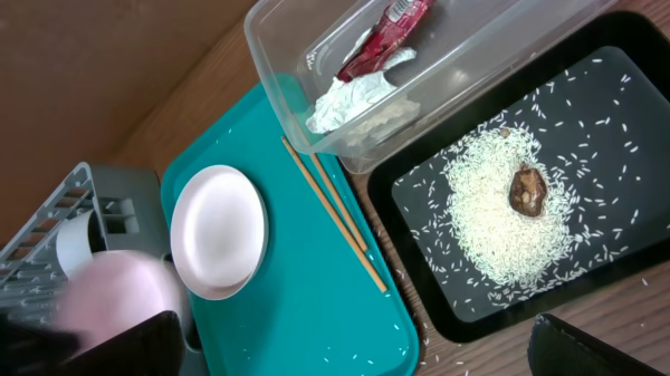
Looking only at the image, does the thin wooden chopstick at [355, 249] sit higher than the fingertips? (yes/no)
Yes.
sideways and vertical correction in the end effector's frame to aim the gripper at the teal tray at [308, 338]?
Shift 2.2 in to the left and 10.3 in down.
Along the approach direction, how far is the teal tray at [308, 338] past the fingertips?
Around 10.0 in forward.
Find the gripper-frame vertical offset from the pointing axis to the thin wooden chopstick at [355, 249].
Move the gripper 5.9 in down.
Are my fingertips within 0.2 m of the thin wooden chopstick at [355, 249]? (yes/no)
no
